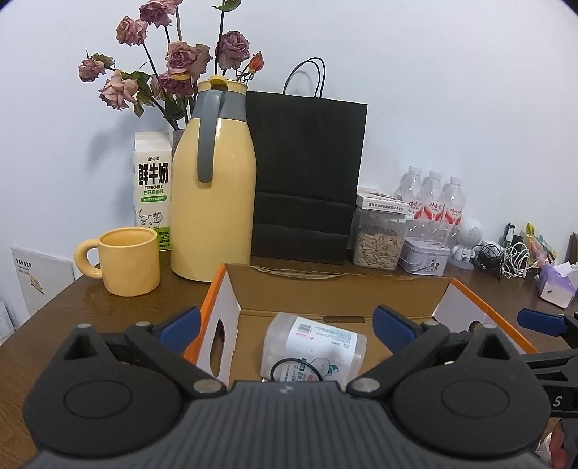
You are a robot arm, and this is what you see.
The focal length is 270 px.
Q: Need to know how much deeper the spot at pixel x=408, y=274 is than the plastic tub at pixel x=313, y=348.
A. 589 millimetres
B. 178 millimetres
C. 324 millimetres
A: C. 324 millimetres
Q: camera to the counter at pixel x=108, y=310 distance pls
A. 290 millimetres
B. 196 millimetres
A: A. 290 millimetres
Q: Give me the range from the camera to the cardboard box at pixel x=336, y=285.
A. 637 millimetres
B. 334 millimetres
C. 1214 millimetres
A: B. 334 millimetres
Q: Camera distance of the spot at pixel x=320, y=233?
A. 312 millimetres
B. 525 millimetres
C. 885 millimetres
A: B. 525 millimetres
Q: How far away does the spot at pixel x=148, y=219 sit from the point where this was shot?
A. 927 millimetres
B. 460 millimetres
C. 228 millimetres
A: B. 460 millimetres
